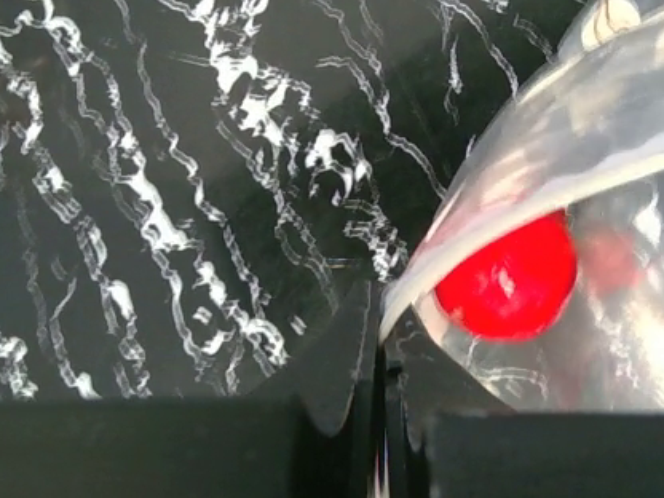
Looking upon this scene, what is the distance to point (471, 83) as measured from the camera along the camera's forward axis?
0.37 metres

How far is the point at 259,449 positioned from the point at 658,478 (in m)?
0.02

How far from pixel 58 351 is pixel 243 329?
0.489ft

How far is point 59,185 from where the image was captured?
0.47 metres

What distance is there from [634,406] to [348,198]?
209 mm

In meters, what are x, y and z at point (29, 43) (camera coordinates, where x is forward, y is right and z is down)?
(0.470, -0.221, -0.151)

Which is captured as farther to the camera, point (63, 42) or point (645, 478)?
point (63, 42)

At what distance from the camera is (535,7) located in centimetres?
35.1

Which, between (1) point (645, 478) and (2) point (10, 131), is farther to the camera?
(2) point (10, 131)

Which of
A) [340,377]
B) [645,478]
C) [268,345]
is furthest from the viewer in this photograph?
[268,345]

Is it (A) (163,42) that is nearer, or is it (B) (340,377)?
(B) (340,377)

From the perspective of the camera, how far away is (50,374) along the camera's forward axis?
0.48 m

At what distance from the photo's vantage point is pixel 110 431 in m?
0.04

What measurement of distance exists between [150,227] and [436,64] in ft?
0.73

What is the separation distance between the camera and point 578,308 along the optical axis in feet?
1.15

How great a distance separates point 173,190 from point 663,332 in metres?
0.32

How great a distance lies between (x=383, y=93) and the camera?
384 mm

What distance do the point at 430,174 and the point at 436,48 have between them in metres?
0.08

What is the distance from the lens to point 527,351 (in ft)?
1.19

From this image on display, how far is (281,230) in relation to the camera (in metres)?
0.41

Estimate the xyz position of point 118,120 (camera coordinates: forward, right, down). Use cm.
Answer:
(44.8, -14.8, -9.1)

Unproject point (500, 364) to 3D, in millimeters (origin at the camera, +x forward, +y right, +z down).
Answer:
(368, 101, 69)

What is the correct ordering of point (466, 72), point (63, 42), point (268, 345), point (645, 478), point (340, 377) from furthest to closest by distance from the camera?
point (63, 42) > point (268, 345) > point (466, 72) > point (340, 377) > point (645, 478)
